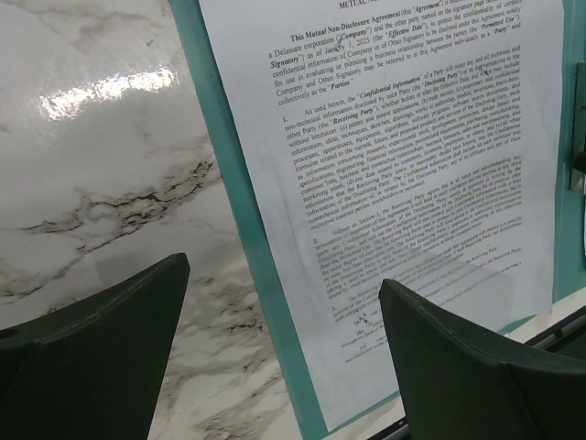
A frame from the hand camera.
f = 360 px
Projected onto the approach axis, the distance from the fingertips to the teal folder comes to 0.093 meters.
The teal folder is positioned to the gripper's right.
